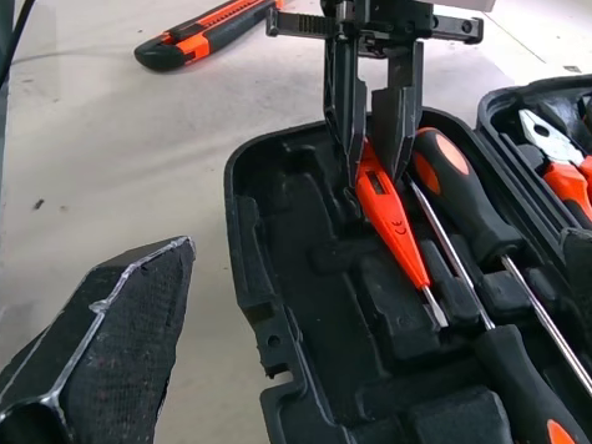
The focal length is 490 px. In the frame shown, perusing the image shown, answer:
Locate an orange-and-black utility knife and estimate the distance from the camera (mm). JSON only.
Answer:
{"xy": [206, 25], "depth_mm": 372}

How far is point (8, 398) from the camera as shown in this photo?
58 mm

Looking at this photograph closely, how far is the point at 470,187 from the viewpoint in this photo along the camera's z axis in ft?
0.781

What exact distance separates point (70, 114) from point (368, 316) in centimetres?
24.2

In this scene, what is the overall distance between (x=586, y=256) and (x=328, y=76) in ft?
0.576

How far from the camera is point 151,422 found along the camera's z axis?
80 millimetres

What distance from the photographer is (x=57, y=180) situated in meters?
0.291

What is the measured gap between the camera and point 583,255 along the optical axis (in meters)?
0.088

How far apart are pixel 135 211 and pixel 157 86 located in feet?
0.373

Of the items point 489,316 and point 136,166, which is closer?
point 489,316

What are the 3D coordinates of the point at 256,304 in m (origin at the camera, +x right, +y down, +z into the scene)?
(-0.015, 0.033, 0.198)

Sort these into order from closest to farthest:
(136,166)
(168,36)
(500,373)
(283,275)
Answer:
(500,373), (283,275), (136,166), (168,36)

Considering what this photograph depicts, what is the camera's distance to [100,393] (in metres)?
0.065

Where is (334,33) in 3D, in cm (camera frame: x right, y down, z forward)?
(1.8, -8.8, 22.4)

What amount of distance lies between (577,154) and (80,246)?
26.9 centimetres

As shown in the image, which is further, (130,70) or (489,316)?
(130,70)

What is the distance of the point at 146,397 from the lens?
78 millimetres

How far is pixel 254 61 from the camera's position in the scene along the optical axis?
0.361 m
